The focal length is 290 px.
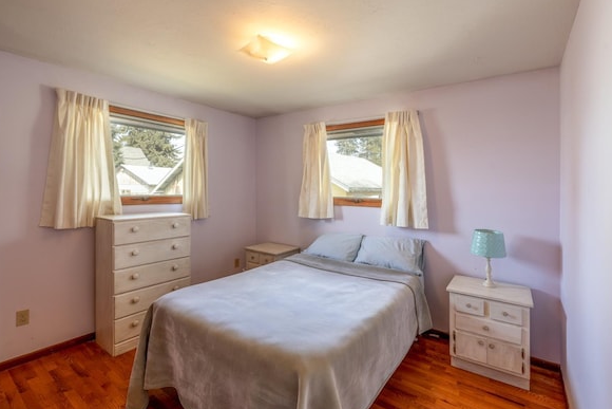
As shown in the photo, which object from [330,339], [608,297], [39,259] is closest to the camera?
[608,297]

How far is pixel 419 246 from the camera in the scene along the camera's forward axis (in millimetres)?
2640

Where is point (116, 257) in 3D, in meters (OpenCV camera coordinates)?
(-1.54, 0.43, 2.42)

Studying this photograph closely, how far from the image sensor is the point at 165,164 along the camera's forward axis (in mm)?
3206

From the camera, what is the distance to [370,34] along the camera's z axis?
182 cm

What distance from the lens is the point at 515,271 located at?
2.29 metres

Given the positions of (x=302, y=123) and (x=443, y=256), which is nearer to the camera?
(x=443, y=256)

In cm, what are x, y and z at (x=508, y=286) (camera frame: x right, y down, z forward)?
(159, 65, 219)

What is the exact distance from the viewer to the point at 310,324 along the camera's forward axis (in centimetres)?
156

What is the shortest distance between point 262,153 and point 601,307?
3.61m

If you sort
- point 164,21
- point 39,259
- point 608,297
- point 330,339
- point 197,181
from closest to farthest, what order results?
point 608,297, point 330,339, point 164,21, point 39,259, point 197,181

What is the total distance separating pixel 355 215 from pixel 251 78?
1724mm

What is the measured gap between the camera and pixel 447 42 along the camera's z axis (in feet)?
6.15

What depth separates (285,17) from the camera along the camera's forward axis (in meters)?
1.67

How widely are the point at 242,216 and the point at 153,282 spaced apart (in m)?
1.48

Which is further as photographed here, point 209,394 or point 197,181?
point 197,181

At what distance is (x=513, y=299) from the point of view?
1950mm

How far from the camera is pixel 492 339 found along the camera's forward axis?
2006mm

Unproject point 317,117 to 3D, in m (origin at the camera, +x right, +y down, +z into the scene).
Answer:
(0.14, -1.04, 3.48)

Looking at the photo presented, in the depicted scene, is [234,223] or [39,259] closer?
[39,259]

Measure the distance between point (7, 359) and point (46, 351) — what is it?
0.22m

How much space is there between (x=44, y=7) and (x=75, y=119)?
3.28 feet

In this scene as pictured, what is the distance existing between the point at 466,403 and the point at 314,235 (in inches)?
84.7
